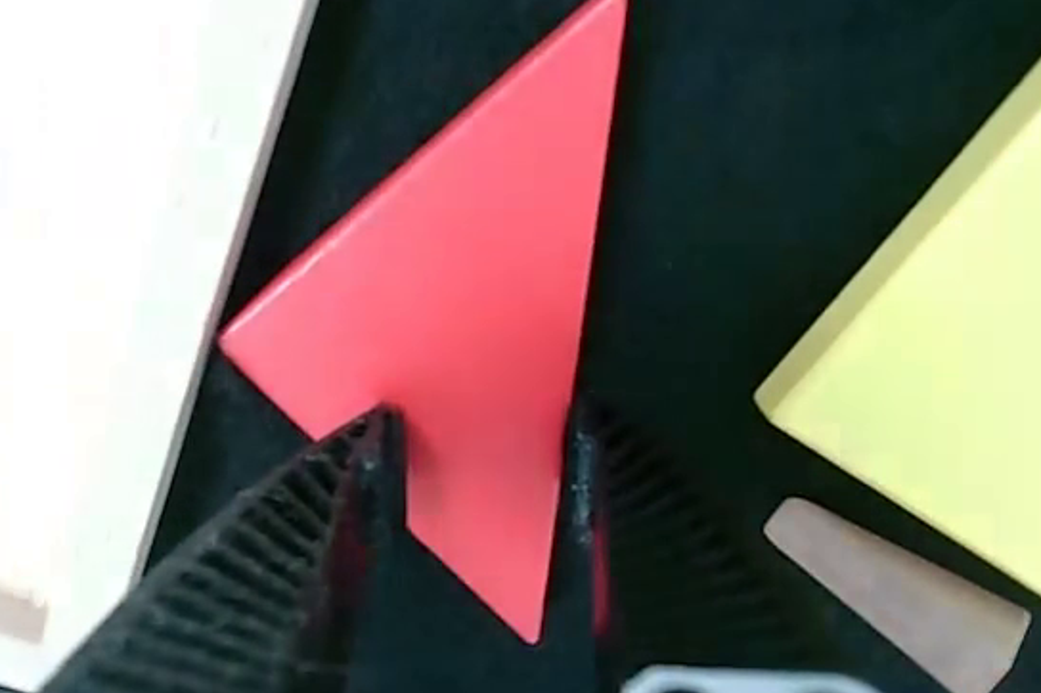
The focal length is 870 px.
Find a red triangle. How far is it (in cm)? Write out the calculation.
Position in the image: (437, 303)
Opposite edges: (286, 272), (582, 313)
Apparent size = sqrt((582 - 286)^2 + (313 - 272)^2) = 299 px
Actual size ≈ 4.0 cm
Depth = focal length * actual size / apparent size = 870 * 4.0 / 299 = 11.6 cm
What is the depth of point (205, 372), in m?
0.123
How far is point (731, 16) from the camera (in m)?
0.105
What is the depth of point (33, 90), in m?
0.107
